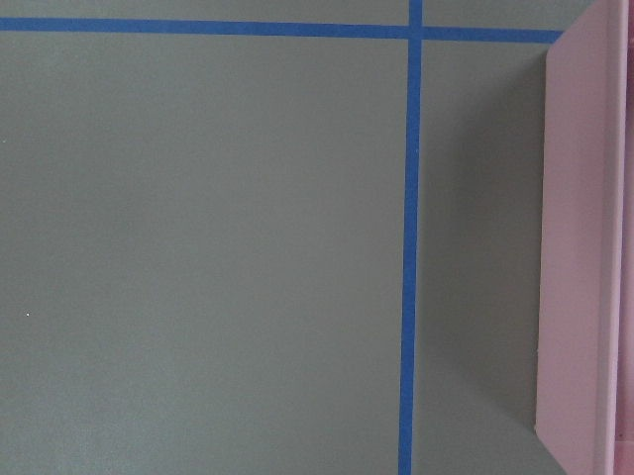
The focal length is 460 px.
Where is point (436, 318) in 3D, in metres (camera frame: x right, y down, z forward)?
(0.090, 0.059, 0.348)

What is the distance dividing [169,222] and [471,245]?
0.745 ft

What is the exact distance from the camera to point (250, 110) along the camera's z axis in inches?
13.57

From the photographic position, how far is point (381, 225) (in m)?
0.347

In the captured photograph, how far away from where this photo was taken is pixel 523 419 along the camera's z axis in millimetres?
350

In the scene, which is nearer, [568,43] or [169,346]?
[568,43]

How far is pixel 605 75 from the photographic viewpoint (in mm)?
257

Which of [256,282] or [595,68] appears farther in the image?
[256,282]

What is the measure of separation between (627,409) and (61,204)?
0.454 meters

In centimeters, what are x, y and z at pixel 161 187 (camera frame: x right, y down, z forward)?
(-11.6, -3.9, 34.5)

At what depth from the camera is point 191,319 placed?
13.65 inches

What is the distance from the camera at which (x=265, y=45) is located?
344mm

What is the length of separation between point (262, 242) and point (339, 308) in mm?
76

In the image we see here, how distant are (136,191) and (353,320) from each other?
0.189 m

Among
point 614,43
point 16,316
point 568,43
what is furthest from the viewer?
point 16,316

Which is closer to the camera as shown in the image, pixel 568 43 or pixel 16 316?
pixel 568 43

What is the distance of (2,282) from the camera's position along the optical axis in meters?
0.345

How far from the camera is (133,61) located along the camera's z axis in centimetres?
34.3

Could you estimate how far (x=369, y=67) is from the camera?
0.345m

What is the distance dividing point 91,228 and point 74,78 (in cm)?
11.2

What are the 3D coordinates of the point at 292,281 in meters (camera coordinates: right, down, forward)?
(-0.019, 0.031, 0.347)

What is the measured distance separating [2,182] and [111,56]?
0.125 m

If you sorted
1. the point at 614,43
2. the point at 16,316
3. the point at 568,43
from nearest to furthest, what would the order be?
the point at 614,43
the point at 568,43
the point at 16,316
